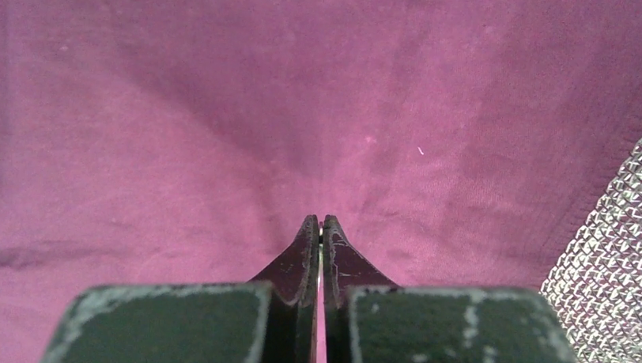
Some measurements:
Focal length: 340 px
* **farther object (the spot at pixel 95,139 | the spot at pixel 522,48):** the spot at pixel 95,139
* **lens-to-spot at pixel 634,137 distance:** 15 cm
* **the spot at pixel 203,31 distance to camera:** 13 cm
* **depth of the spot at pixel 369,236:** 18 cm
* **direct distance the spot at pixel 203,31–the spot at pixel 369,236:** 12 cm
